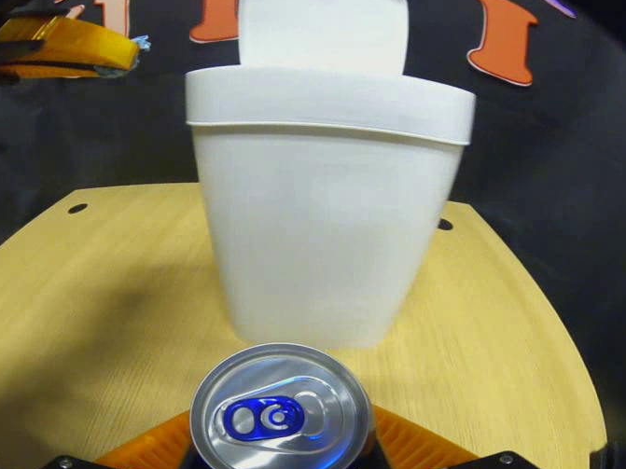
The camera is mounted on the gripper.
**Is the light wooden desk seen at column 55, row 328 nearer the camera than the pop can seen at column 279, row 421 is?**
no

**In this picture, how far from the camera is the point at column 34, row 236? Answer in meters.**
approximately 0.402 meters

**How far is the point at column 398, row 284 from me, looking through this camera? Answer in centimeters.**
approximately 23.0 centimeters

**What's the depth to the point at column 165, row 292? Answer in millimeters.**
approximately 312 millimeters

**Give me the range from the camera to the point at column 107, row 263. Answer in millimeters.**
approximately 348 millimeters

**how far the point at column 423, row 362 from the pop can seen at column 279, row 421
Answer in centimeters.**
approximately 22.8 centimeters

